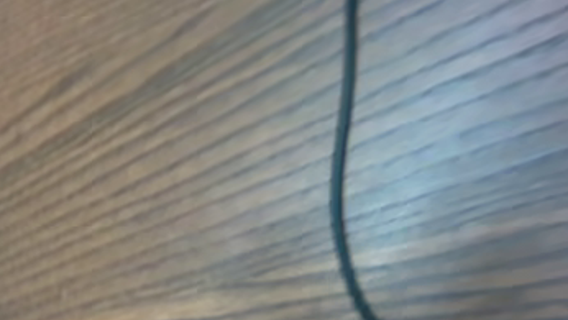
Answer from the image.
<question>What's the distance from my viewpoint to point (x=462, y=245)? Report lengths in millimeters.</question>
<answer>202</answer>
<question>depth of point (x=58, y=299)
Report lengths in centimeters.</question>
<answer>24.5</answer>
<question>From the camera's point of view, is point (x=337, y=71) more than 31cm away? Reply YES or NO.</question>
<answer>NO.</answer>
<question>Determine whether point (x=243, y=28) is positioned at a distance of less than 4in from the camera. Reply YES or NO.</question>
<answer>NO.</answer>
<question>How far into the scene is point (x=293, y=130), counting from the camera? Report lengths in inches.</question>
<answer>8.8</answer>
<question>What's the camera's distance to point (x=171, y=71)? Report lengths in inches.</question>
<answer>9.5</answer>
